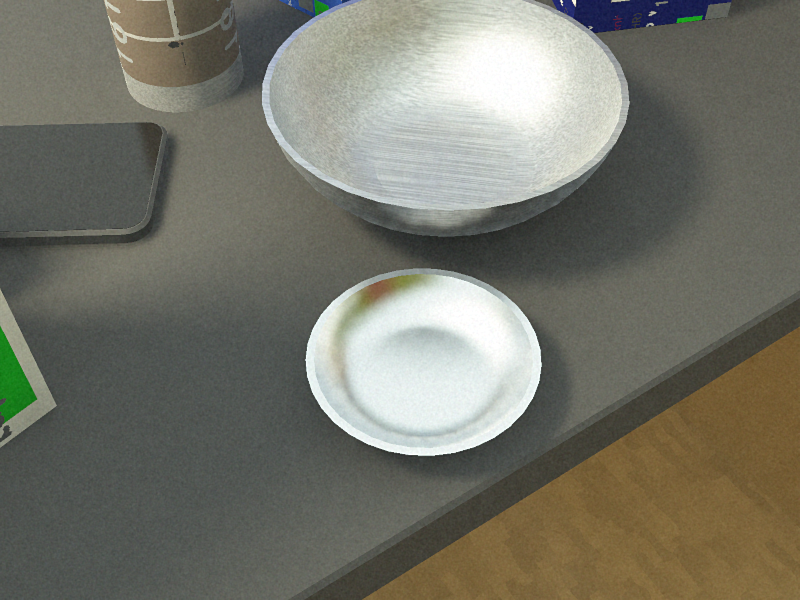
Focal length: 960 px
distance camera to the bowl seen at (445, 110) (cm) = 46.0
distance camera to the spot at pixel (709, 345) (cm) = 37.2
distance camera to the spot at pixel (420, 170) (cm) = 43.4
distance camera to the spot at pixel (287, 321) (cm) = 38.1
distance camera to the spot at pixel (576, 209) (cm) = 42.2
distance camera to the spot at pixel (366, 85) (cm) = 45.6
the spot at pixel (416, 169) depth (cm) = 43.4
